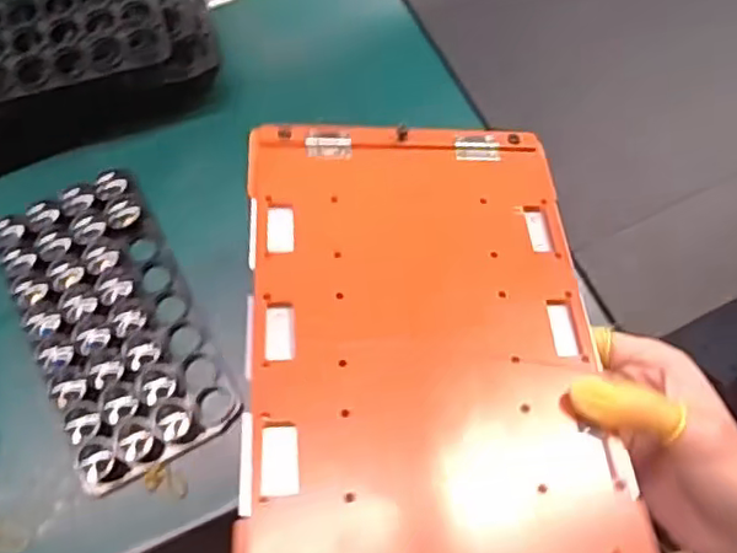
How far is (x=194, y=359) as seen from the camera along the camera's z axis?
1.464 feet

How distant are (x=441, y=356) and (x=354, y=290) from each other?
5.3cm

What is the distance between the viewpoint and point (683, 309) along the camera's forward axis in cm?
43.7

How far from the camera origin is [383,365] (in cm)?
32.3

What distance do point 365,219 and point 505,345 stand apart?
0.097 m

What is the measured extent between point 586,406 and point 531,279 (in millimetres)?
71

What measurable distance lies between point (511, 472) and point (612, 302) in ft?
0.635

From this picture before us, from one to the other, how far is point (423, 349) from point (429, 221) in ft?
0.248

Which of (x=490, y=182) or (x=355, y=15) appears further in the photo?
(x=355, y=15)

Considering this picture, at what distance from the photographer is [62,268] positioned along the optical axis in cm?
45.3

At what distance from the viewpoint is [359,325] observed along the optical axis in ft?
1.095

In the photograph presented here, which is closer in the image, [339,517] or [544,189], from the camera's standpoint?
[339,517]

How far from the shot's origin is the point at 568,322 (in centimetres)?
34.7

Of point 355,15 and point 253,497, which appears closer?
point 253,497

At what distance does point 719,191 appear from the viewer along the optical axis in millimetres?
487

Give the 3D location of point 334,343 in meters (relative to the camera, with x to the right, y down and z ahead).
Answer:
(-0.015, 0.031, 0.327)

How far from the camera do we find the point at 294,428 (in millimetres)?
304

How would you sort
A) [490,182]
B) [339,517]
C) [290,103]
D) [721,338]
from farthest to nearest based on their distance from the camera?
1. [721,338]
2. [290,103]
3. [490,182]
4. [339,517]

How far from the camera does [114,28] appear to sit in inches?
18.18

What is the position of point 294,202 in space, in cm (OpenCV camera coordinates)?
(-3.9, -3.8, 37.1)

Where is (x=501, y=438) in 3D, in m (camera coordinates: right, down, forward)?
(0.058, 0.070, 0.308)

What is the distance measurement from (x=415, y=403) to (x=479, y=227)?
107mm

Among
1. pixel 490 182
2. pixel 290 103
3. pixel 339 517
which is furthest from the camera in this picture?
pixel 290 103
